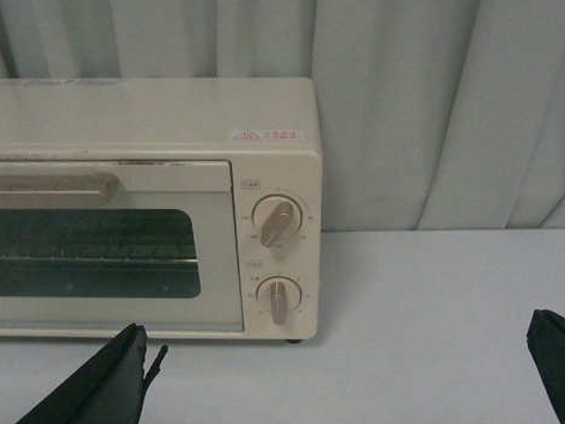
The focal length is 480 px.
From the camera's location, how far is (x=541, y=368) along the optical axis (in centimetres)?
9.7

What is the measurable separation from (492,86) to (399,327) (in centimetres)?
26.3

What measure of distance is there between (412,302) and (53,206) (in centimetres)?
36.3

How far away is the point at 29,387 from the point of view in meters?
0.407

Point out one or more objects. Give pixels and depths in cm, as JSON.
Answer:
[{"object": "oven", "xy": [112, 204], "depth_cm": 35.0}]

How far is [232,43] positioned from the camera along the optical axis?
19.00 inches

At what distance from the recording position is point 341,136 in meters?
0.541

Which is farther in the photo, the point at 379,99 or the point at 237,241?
the point at 379,99

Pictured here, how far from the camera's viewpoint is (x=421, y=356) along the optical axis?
44.1cm

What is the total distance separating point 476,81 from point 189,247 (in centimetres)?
33.3

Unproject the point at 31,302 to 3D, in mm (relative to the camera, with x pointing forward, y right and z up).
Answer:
(409, -219, -79)

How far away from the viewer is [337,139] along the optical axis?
542 millimetres

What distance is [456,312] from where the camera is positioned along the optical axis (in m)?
0.494

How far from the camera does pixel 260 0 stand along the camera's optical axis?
0.467m

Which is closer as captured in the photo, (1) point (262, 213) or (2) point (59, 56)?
(1) point (262, 213)

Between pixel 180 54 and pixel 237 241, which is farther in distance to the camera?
pixel 180 54

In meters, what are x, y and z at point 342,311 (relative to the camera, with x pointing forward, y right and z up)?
(0.495, 0.062, -0.104)

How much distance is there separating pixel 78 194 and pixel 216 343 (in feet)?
0.686
